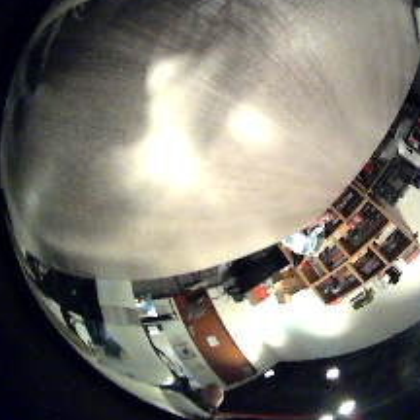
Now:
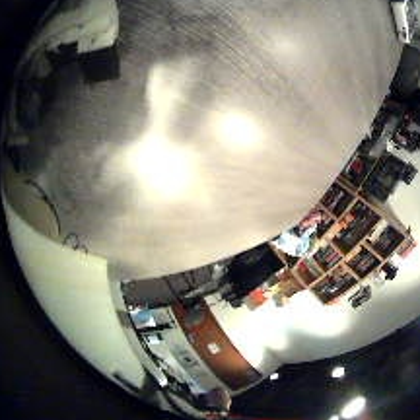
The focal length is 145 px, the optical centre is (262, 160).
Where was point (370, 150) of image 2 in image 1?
[382, 152]
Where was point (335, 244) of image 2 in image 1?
[341, 244]
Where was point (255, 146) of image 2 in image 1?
[270, 148]
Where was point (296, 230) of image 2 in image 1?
[304, 230]
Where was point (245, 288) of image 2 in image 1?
[249, 283]
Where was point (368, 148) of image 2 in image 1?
[381, 150]
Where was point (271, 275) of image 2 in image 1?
[275, 271]
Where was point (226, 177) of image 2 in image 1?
[239, 180]
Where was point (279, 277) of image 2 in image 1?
[283, 274]
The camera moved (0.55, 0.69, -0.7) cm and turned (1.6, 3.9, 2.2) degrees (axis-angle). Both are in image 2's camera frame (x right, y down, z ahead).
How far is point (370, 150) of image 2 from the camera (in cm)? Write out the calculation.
Same point in image 1: (382, 152)
Lens distortion: too large to triangulate
Estimated depth ≈ 170.1 cm
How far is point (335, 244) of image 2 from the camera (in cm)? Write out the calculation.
Same point in image 1: (341, 244)
Lens distortion: too large to triangulate
Estimated depth ≈ 160.4 cm
